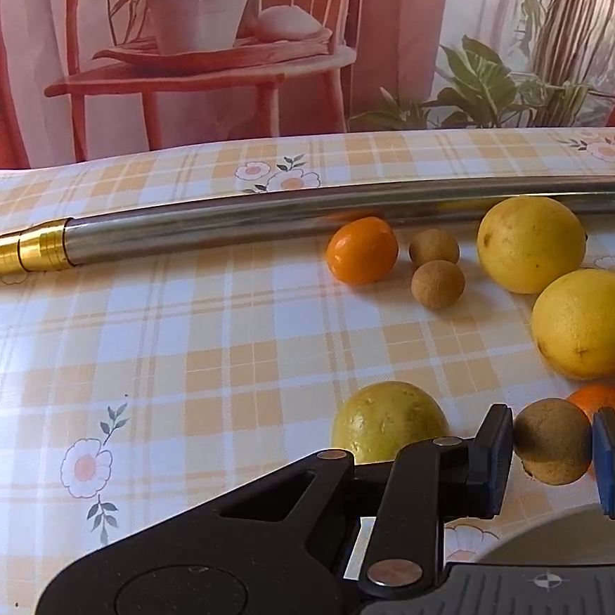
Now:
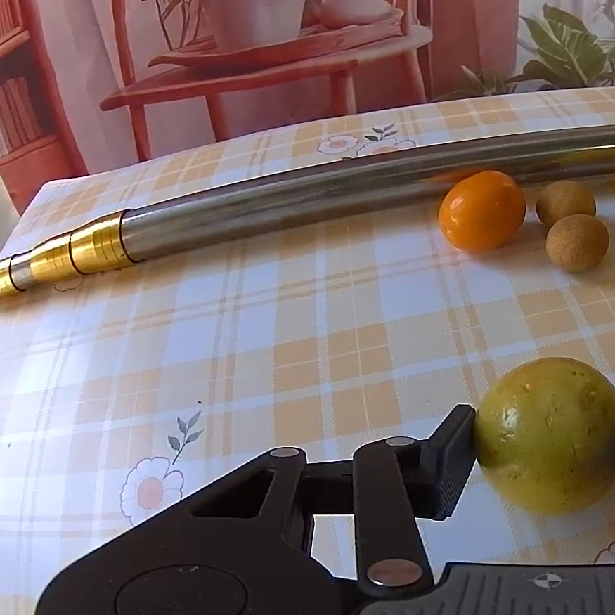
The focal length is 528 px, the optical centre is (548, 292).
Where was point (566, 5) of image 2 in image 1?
[485, 38]
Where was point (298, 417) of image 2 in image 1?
[203, 413]
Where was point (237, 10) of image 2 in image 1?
[179, 14]
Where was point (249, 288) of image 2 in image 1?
[169, 300]
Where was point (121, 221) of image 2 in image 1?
[65, 228]
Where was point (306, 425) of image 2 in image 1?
[209, 420]
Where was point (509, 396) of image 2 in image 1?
[356, 406]
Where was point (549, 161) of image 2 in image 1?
[426, 207]
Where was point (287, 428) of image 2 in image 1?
[195, 422]
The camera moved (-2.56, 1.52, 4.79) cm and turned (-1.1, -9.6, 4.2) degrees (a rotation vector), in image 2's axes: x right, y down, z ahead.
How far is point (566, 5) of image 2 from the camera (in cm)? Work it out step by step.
Same point in image 1: (485, 38)
Lens distortion: too large to triangulate
Depth by eye: about 61.2 cm
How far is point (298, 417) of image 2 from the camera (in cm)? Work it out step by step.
Same point in image 1: (203, 413)
Lens distortion: too large to triangulate
Depth by eye: about 17.6 cm
